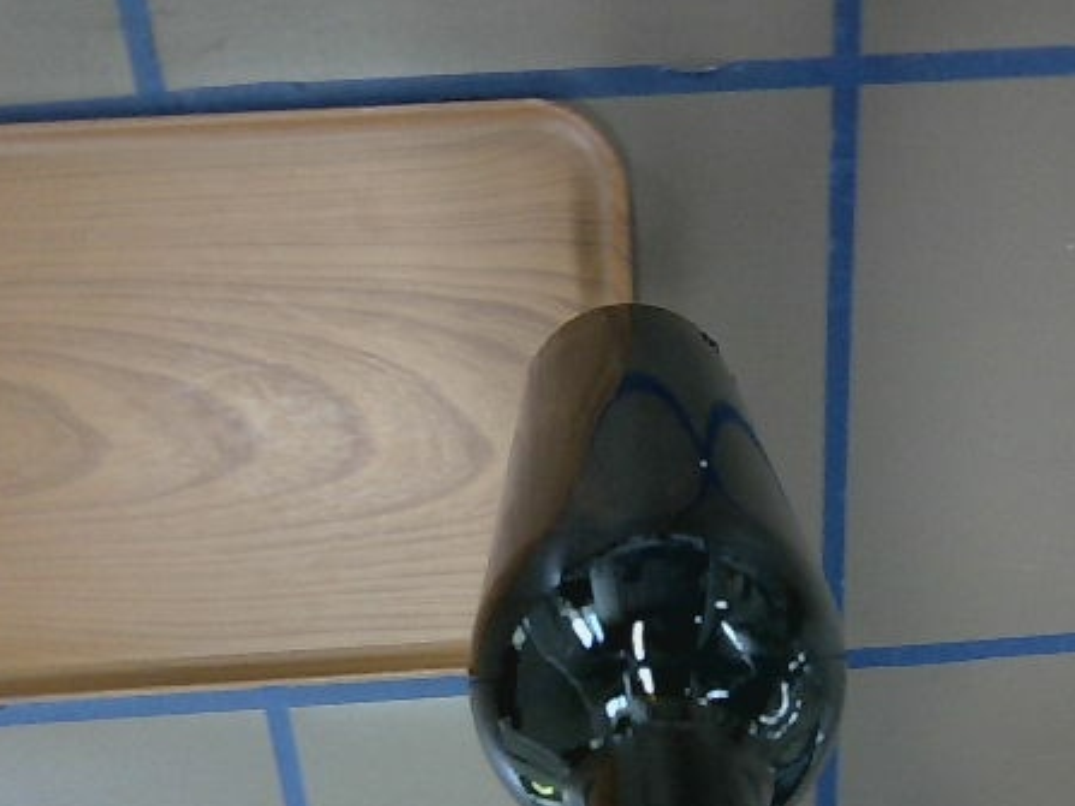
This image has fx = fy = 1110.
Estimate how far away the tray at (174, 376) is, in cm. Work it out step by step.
Physical size ≈ 22.8 cm
Edges: (215, 115), (245, 682)
Size in the image = √((245 − 215)² + (682 − 115)²) = 568 px
Distance from the camera = focal length × physical size / size in the image = 1110 × 22.8 / 568 = 44.6 cm
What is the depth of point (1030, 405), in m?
0.449
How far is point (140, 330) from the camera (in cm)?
41.8
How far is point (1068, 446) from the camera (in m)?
0.457
